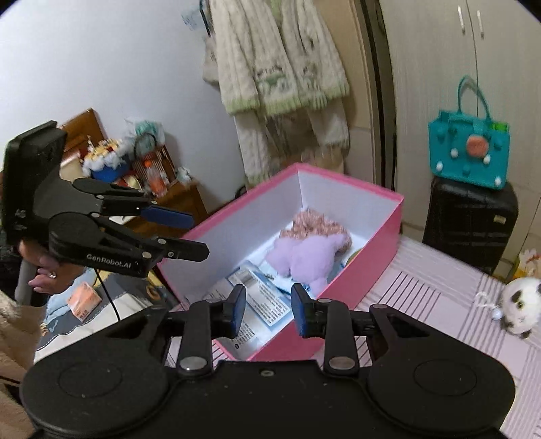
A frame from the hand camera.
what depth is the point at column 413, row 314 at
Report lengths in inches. The camera is 11.3 in from the point at column 413, row 314.
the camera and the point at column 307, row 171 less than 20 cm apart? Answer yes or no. No.
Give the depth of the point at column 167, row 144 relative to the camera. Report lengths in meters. Approximately 1.324 m.
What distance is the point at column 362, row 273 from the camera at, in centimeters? Looks like 27.8 cm.
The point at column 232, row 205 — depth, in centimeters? Approximately 37.5 cm.
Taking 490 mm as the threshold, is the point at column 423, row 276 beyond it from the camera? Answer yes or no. No.
